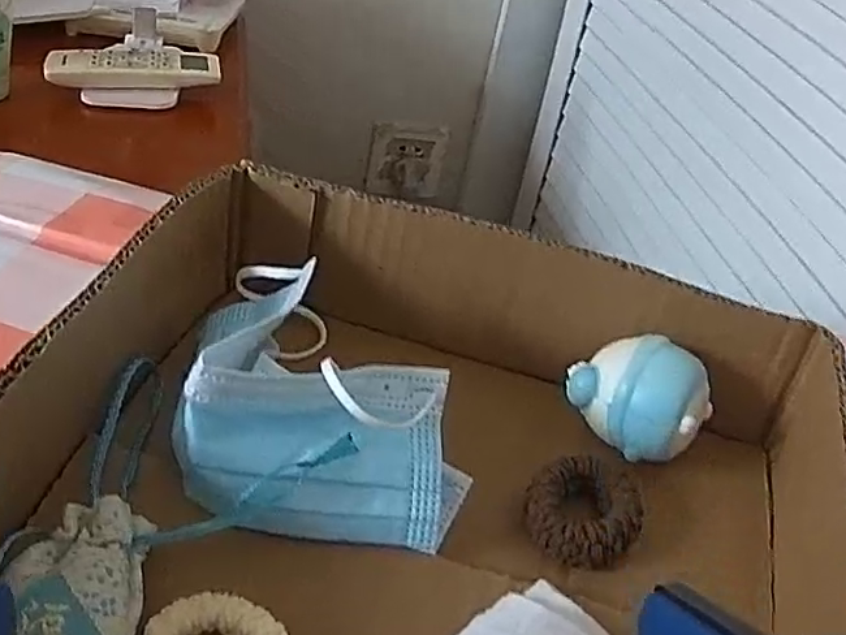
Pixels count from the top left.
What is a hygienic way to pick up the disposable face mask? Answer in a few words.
By its ear loops

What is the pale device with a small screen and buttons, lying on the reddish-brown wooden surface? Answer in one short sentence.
It is a telephone handset.

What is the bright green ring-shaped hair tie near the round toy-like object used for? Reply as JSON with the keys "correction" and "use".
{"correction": "the hair tie near the round object is dark brown, not bright green", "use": "tying back hair"}

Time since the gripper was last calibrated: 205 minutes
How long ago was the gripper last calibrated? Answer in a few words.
205 minutes ago

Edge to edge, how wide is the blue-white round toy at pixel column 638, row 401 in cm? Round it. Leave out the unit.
5

